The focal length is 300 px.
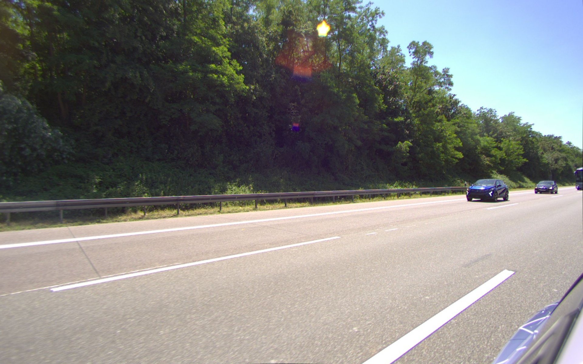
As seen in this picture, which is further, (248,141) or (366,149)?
(366,149)

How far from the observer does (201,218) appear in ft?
37.3

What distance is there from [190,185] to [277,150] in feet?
26.8

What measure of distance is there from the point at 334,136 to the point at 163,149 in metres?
13.3

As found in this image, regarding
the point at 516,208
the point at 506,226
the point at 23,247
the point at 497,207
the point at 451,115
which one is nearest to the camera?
the point at 23,247

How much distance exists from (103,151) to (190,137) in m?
4.85

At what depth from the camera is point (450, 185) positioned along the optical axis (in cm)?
3485

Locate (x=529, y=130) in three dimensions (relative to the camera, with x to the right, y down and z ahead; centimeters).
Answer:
(5853, -1119, 7291)

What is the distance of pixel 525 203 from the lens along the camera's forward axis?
58.3 feet

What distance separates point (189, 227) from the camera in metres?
9.70

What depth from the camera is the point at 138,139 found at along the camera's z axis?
17837 mm

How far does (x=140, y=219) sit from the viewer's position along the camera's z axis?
11316 mm

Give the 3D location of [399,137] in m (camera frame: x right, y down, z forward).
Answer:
(13.03, -4.58, 35.19)

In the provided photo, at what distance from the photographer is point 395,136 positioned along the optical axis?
33.8m

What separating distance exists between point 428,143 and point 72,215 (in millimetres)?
34739

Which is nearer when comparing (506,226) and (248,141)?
(506,226)

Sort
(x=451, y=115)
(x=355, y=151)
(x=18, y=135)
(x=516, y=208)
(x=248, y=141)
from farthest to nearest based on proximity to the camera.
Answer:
(x=451, y=115), (x=355, y=151), (x=248, y=141), (x=516, y=208), (x=18, y=135)

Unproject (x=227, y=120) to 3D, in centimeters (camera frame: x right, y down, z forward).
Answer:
(-444, -412, 2222)

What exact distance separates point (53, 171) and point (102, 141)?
3306 mm

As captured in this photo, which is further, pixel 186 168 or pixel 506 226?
pixel 186 168

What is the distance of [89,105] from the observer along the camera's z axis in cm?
1704

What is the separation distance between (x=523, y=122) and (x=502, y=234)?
291 feet

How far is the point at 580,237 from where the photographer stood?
770 cm
